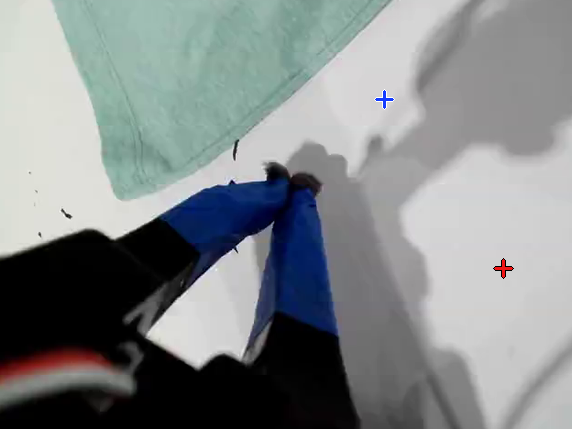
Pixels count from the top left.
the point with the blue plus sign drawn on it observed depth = 16.9 cm
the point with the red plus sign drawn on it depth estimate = 15.5 cm
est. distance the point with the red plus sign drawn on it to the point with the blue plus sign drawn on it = 7.3 cm
